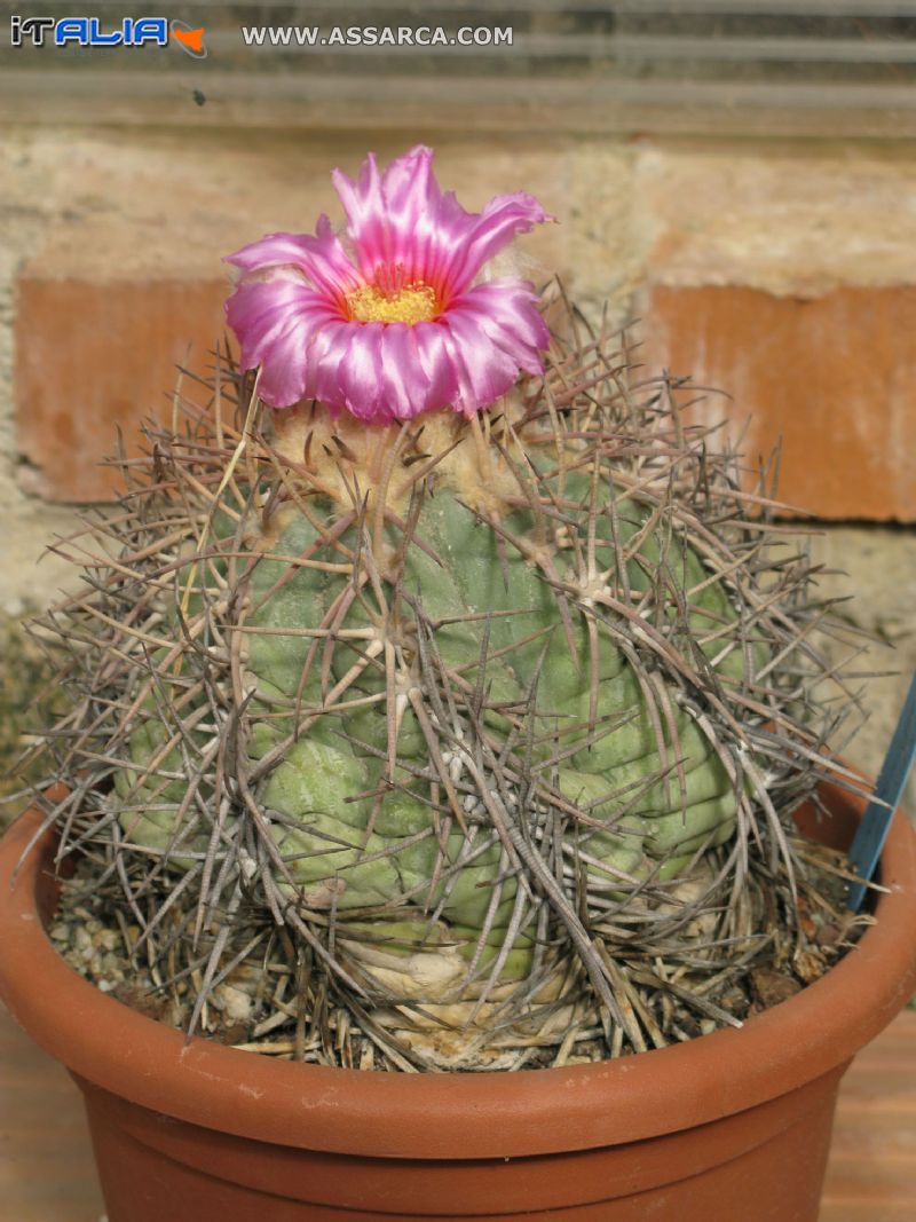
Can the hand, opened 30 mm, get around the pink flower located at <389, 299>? No
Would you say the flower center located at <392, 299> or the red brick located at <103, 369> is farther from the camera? My answer is the red brick.
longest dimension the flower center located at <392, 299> About 1.7 cm.
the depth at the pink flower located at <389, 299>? The pink flower located at <389, 299> sits about 42.7 cm away.
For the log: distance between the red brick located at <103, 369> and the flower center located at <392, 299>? 19.6 cm or so.
